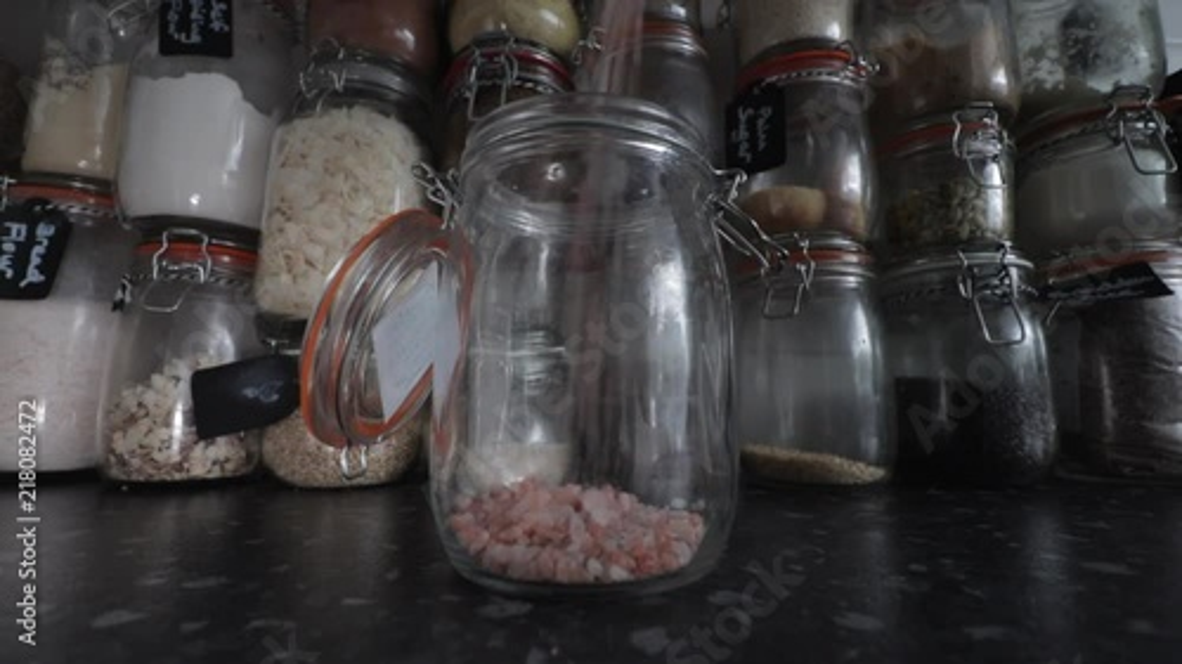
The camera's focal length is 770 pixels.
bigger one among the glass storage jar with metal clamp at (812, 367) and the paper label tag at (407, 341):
the glass storage jar with metal clamp
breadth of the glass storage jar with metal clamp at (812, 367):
9.5 centimeters
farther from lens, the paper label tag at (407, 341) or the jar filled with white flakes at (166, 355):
the jar filled with white flakes
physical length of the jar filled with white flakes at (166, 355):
16.1 centimeters
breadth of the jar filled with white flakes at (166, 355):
9.3 centimeters
